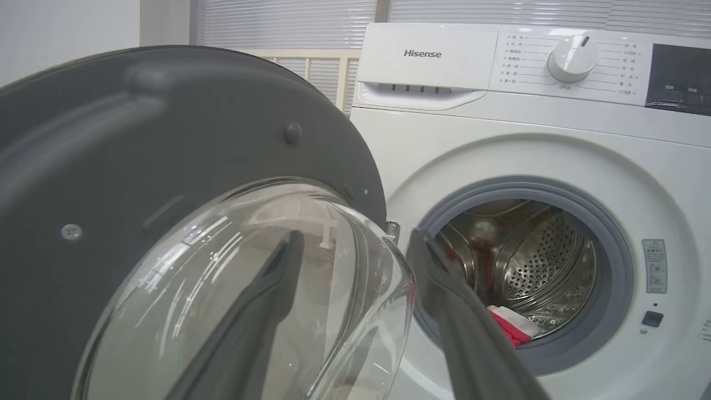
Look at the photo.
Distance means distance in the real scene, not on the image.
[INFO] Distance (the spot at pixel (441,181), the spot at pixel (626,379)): 422 mm
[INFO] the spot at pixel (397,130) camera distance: 433 mm
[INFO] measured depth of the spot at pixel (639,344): 385 mm
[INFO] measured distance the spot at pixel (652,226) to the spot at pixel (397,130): 385 mm
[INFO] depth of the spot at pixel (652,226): 355 mm
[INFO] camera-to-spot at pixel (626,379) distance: 394 mm
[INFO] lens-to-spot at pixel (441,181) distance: 437 mm
